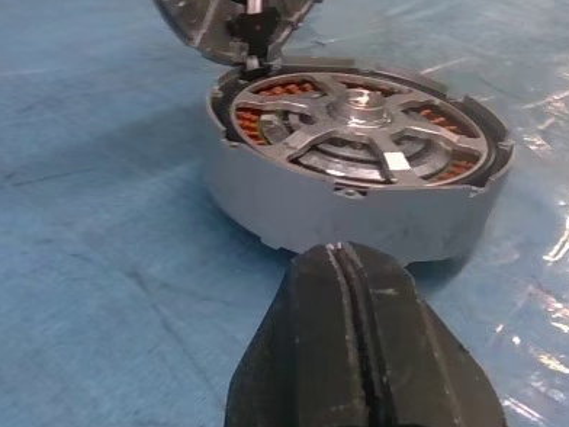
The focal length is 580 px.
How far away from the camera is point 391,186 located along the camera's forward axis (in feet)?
0.48

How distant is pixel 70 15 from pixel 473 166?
25.1 cm

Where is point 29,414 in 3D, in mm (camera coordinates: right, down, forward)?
(-51, 41, 113)

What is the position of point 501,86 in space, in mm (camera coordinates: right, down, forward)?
(114, -67, 303)

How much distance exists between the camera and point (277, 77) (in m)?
0.19

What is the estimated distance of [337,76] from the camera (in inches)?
7.95

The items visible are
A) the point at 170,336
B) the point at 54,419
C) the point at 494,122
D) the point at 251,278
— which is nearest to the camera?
the point at 54,419

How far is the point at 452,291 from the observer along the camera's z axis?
0.16 m

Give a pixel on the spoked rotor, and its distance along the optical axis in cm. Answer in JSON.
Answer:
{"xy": [351, 134], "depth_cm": 16.5}

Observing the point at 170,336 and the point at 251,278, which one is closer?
the point at 170,336

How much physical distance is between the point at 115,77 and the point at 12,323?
150mm

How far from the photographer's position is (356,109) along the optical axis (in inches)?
6.92

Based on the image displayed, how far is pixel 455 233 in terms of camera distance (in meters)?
0.16

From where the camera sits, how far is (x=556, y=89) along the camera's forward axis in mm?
308

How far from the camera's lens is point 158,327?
0.14m

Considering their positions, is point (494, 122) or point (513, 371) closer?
point (513, 371)

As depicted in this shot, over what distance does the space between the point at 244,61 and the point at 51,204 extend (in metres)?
0.08
